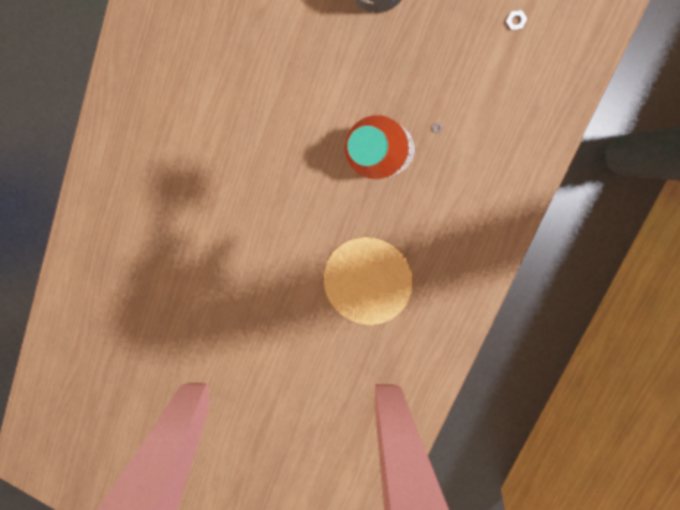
the nut @ column 513, row 15 camera distance = 0.48 meters
the coaster @ column 368, row 280 camera distance = 0.57 meters
the bottle @ column 375, row 147 camera distance = 0.37 meters
the point at column 534, row 309 camera distance = 1.14 meters
the point at column 421, row 353 camera distance = 0.57 meters
the point at column 47, row 286 camera distance = 0.66 meters
spatial distance the bottle @ column 375, row 147 to the coaster @ column 368, row 280 = 0.23 meters
